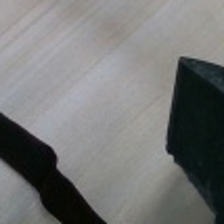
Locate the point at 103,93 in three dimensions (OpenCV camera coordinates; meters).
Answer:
(-0.004, -0.007, 0.174)

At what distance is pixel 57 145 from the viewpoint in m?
0.161

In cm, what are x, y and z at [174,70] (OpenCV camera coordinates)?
(2.3, -1.6, 18.5)

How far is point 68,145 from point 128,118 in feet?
0.081

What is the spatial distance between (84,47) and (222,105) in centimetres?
9.9

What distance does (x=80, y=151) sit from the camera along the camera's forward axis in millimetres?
162

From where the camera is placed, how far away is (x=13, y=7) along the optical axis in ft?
0.615

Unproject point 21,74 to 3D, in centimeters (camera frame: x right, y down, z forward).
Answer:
(-3.4, -1.4, 17.2)

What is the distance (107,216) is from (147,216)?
12mm

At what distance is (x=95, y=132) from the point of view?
0.166 metres

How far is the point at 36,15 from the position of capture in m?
0.187

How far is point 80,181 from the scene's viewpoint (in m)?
0.157

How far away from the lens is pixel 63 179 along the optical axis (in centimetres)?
15.4

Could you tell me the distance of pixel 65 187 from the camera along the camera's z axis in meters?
0.152

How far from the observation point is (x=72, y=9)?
192 millimetres
